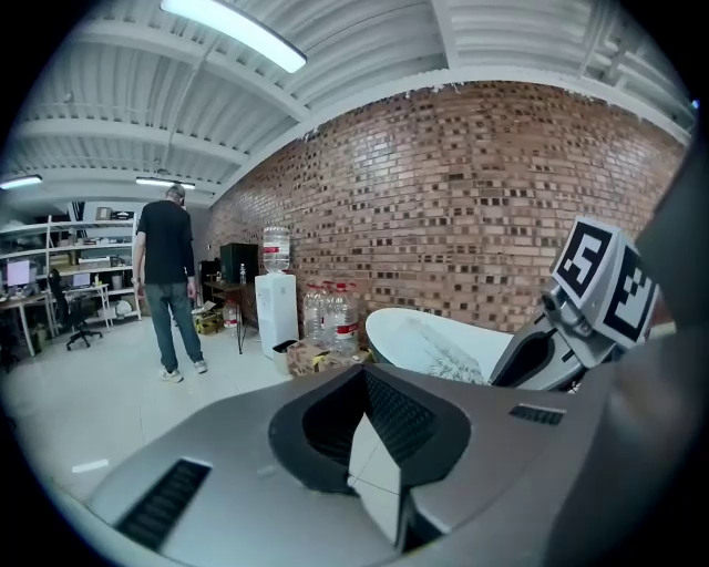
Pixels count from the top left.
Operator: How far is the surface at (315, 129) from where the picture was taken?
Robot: approximately 142.6 centimeters
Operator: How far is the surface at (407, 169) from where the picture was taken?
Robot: approximately 105.7 centimeters
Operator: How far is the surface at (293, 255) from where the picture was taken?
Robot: approximately 170.0 centimeters
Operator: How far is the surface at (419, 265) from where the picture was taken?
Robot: approximately 109.6 centimeters
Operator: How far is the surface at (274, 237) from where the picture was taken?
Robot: approximately 142.0 centimeters
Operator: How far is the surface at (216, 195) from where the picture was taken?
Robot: approximately 301.2 centimeters
